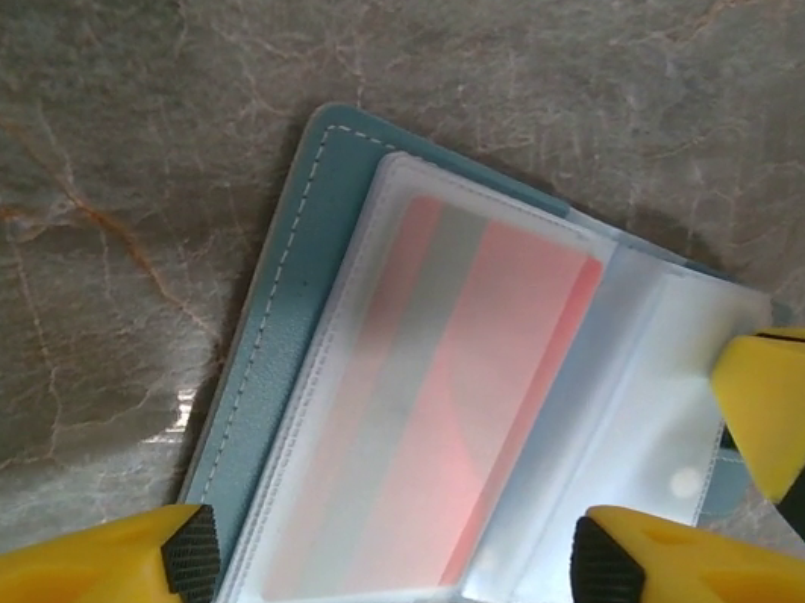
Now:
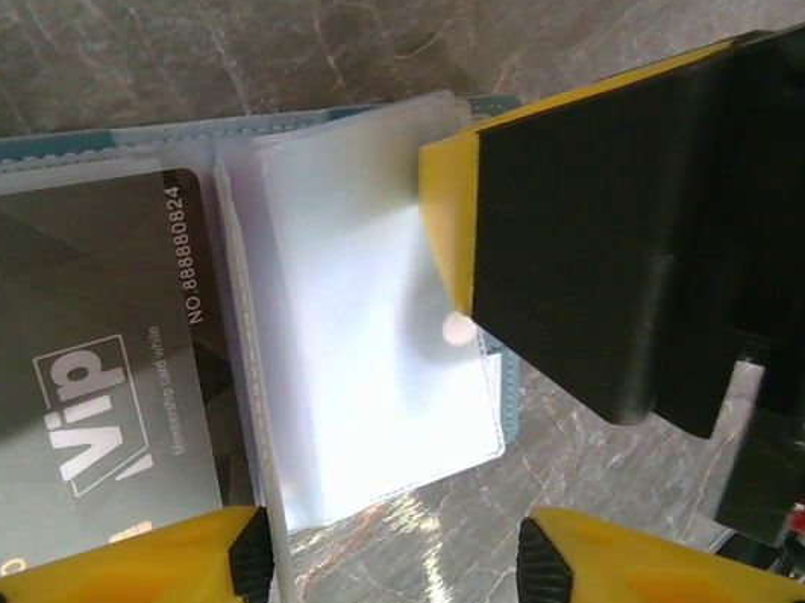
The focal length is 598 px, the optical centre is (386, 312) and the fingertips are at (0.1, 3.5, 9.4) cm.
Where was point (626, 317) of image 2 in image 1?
out of view
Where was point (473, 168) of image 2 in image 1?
out of view
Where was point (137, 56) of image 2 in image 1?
[581, 190]
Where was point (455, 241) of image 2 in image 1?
[772, 431]
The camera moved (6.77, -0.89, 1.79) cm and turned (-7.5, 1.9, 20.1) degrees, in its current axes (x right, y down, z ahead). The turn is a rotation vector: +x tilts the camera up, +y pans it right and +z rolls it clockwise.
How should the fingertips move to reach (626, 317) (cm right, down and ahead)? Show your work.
Match in image 1: out of view, so can't triangulate
Depth ≈ 9.0 cm
Right of the camera = (x - centre x) × depth / focal length = (626 - 386) × 9.0 / 598 = 3.6 cm
Down from the camera = (y - centre y) × depth / focal length = (317 - 312) × 9.0 / 598 = 0.1 cm
From the fingertips = (right, down, depth) - fingertips = (3.6, 0.1, 9.0) - (0.1, 3.5, 9.4) = (3.5, -3.4, -0.4) cm
Between the fingers? no
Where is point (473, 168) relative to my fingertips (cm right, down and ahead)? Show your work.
Match in image 1: out of view, so can't triangulate
Depth ≈ 10.3 cm
Right of the camera = (x - centre x) × depth / focal length = (473 - 386) × 10.3 / 598 = 1.5 cm
Down from the camera = (y - centre y) × depth / focal length = (168 - 312) × 10.3 / 598 = -2.5 cm
From the fingertips = (right, down, depth) - fingertips = (1.5, -2.5, 10.3) - (0.1, 3.5, 9.4) = (1.4, -6.0, 0.9) cm
Between the fingers? no
